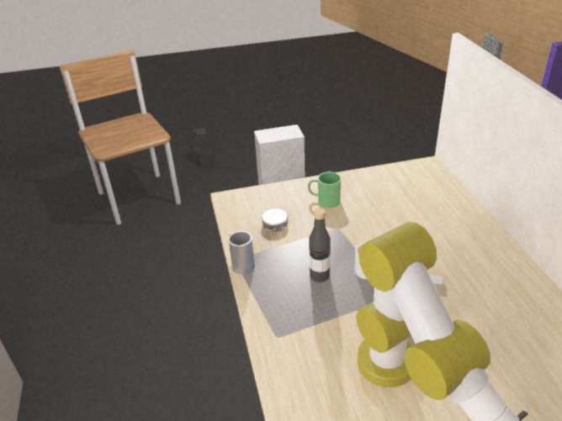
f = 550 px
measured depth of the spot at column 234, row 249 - 1.55 meters
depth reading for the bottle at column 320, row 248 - 1.48 meters
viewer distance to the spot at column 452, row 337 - 1.01 meters
